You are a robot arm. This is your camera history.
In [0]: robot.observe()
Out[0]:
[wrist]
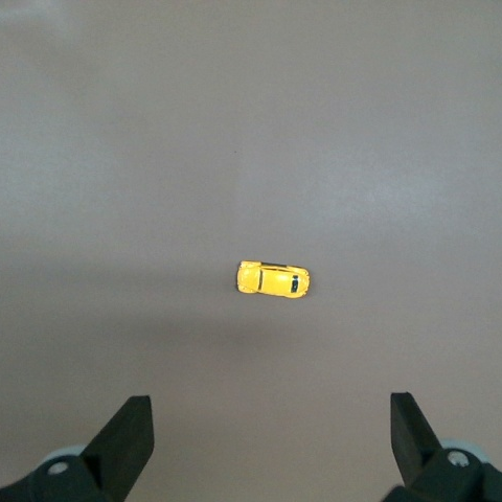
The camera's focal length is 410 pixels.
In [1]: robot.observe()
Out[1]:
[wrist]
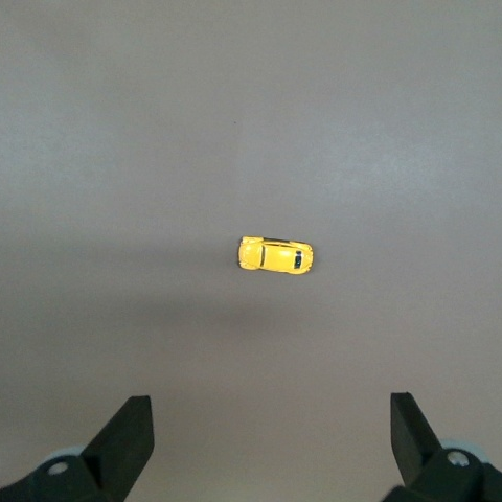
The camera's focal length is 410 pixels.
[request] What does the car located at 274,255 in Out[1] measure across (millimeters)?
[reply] roughly 45 millimetres
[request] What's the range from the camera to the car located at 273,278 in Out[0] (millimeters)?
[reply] roughly 573 millimetres
